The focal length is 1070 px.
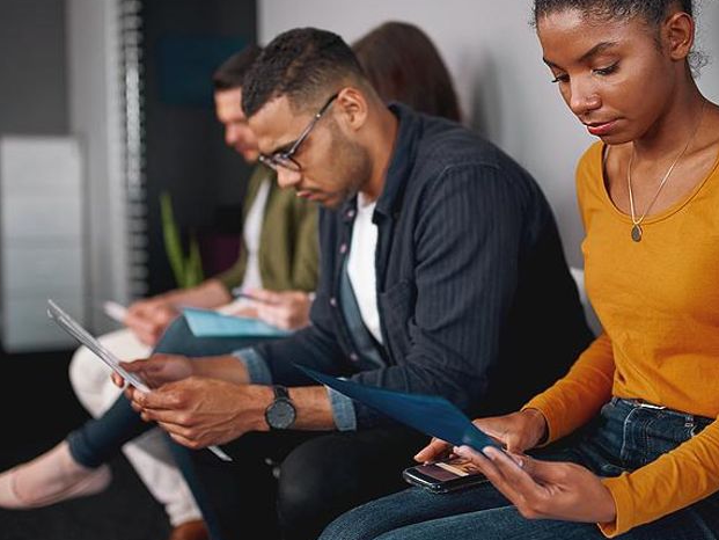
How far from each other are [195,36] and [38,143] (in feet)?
4.39

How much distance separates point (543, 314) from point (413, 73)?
86cm

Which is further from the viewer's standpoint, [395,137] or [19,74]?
[19,74]

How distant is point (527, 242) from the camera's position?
1.71 m

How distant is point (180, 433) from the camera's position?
1.68m

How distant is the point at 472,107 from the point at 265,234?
25.7 inches

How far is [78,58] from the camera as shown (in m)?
7.54

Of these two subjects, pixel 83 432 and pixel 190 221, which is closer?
pixel 83 432

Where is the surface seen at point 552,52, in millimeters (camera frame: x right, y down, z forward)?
(240, -269, 1310)

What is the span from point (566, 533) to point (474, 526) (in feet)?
0.35

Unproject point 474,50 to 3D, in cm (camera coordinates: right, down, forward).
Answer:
(27, -52, 251)

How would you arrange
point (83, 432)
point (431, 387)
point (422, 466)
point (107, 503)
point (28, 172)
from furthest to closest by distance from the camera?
point (28, 172) → point (107, 503) → point (83, 432) → point (431, 387) → point (422, 466)

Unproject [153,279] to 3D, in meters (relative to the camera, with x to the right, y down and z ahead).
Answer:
(-1.43, 0.07, 7.45)

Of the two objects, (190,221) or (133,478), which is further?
(190,221)

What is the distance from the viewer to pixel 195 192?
7654 mm

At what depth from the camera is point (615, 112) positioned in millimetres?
1281

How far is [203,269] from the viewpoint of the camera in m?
6.65

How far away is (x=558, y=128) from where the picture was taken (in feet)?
7.17

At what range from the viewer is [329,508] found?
155cm

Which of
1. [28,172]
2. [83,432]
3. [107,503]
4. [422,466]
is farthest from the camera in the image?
[28,172]

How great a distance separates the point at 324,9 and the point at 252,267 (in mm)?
948

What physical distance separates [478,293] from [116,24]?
5083mm

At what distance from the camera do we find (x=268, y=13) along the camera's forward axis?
13.1ft
